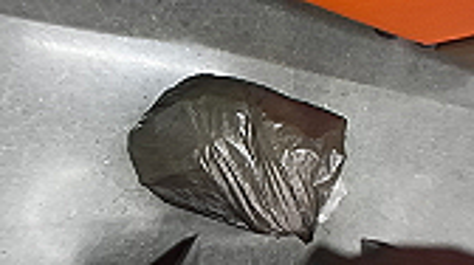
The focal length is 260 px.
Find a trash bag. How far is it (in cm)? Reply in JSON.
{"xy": [232, 156], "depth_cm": 35.6}
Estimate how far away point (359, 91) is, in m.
0.788
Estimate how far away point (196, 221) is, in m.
0.573
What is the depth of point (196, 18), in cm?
56.1
